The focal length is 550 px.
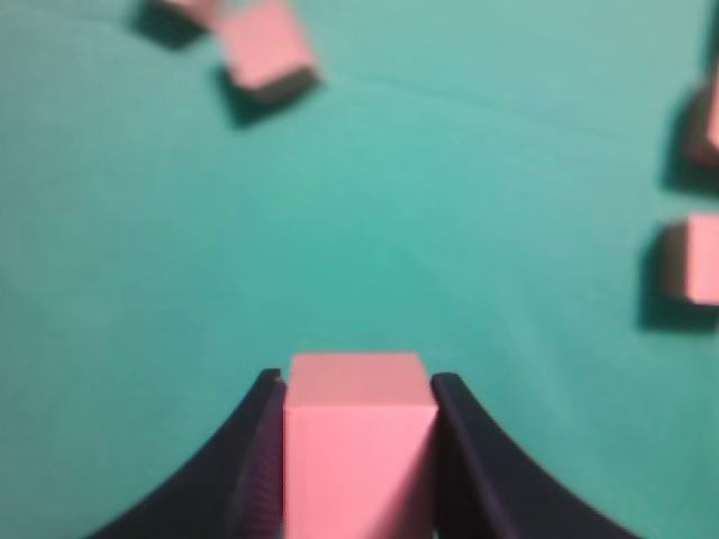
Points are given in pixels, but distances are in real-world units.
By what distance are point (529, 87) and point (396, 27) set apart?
0.210ft

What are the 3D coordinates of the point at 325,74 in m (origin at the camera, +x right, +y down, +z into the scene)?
(-0.017, -0.079, 0.250)

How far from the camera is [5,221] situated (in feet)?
0.917

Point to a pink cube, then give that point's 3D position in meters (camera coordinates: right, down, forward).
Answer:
(357, 444), at (-0.001, 0.035, 0.100)

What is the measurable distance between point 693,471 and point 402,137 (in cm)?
18.8

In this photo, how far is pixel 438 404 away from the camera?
0.103m

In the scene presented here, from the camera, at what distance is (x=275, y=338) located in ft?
0.848

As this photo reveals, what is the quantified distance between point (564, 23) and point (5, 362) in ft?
1.020

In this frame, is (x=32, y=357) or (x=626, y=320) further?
(x=32, y=357)

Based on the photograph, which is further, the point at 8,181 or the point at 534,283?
the point at 8,181

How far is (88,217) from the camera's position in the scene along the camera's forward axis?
27.2cm

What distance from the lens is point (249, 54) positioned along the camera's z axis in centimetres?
22.7

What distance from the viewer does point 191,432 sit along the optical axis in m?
0.266

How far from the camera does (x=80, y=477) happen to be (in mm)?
277

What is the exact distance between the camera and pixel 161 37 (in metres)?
0.262

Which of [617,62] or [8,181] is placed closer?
[617,62]

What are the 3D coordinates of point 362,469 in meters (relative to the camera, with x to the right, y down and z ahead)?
(0.000, 0.040, 0.100)

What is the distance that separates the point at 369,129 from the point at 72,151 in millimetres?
147
